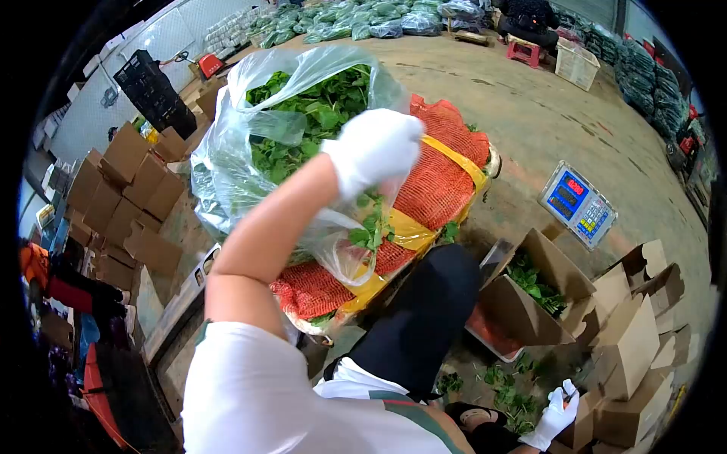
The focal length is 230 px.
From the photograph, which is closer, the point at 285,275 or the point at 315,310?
the point at 315,310

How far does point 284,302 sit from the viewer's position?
1.453ft

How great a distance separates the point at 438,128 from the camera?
494 millimetres

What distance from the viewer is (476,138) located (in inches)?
19.24

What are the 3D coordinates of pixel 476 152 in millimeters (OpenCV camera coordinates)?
(244, -186, 476)

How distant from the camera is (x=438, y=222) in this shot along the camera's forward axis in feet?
1.465

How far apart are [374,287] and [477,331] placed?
392 millimetres

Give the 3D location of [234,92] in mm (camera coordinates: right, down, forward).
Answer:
(-210, -215, 263)

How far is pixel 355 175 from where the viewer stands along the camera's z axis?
199 mm

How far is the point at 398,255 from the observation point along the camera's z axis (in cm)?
44.7

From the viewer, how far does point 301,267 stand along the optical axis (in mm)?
485

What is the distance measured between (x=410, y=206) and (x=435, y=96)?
1.004 metres

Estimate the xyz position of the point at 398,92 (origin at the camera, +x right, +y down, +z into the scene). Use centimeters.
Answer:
(6.1, -31.4, 45.2)

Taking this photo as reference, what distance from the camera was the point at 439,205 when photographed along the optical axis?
439 millimetres

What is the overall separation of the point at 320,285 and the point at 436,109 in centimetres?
49.5

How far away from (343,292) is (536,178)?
3.155 ft

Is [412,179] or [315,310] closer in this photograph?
[315,310]

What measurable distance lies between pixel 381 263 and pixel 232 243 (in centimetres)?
28.8

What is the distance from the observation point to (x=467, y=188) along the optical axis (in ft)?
1.485

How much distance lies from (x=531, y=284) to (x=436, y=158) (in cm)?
38.8
